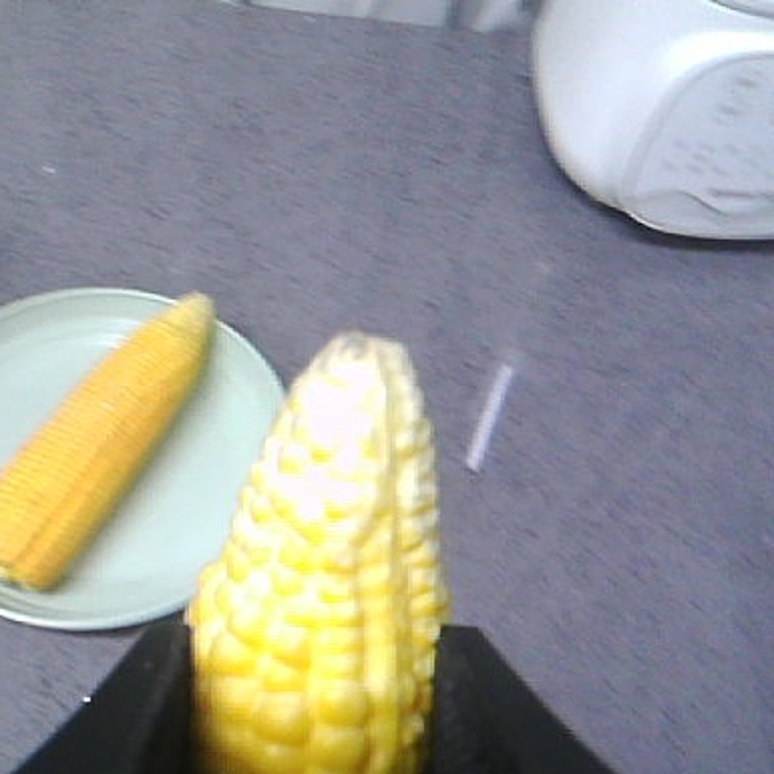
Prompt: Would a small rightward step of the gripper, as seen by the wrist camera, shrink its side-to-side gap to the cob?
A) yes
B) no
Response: B)

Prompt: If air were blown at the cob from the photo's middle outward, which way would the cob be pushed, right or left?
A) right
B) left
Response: B)

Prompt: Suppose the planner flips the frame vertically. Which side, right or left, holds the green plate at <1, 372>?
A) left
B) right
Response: A)

